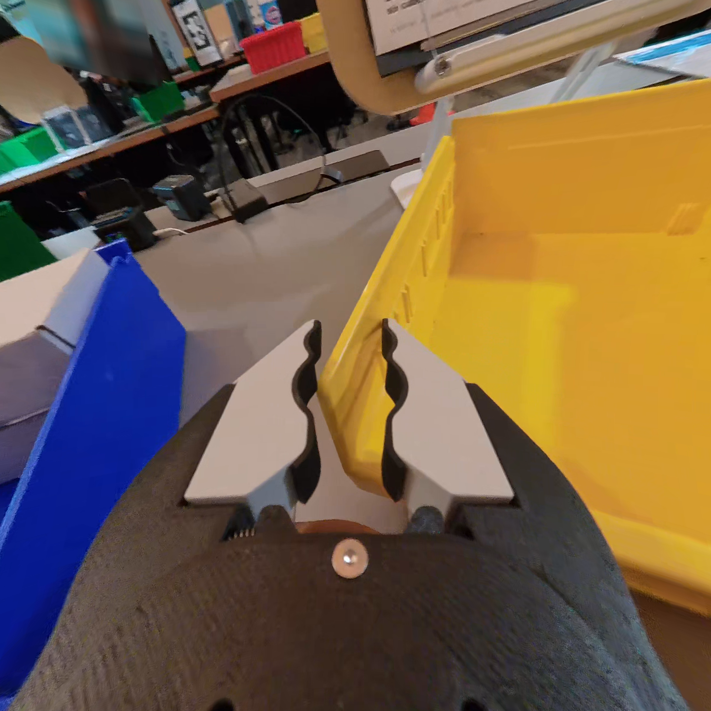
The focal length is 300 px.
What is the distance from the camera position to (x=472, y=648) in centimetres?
4.1

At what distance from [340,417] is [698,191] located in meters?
0.319

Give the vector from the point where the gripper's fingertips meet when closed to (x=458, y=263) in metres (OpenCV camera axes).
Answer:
(0.100, -0.075, 0.137)

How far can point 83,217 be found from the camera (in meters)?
1.806

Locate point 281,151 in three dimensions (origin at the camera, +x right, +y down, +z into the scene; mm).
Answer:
(-784, -2175, 3182)

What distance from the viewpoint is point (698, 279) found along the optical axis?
21.7 cm

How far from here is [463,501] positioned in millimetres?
63

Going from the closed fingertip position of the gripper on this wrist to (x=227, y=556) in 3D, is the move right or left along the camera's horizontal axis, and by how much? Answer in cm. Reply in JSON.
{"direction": "left", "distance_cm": 2.2}

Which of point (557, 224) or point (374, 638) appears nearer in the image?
point (374, 638)

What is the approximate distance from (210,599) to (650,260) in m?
0.340

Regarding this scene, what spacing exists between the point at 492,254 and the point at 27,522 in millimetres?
346

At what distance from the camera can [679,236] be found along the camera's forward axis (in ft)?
0.804

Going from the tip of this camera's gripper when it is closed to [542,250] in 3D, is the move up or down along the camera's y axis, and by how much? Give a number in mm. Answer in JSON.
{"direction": "up", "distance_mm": 81}

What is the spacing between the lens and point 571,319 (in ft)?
0.729

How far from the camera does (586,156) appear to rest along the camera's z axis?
0.234m

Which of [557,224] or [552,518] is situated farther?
[557,224]

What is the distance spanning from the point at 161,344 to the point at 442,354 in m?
0.240

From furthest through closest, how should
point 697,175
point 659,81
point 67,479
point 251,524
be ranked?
1. point 659,81
2. point 697,175
3. point 67,479
4. point 251,524

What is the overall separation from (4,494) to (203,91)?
1.784 m

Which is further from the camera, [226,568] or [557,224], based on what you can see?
[557,224]

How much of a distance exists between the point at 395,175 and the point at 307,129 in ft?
6.530

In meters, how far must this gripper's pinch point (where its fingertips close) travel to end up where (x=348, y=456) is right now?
0.063

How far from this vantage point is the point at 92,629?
0.149 feet

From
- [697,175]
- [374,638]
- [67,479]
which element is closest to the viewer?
[374,638]

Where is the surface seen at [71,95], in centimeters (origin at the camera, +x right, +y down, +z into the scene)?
(-124.1, -113.5, 130.3)

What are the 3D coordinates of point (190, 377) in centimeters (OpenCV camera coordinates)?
(-15.6, 2.1, 28.2)

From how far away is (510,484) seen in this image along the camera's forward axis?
6.6 centimetres
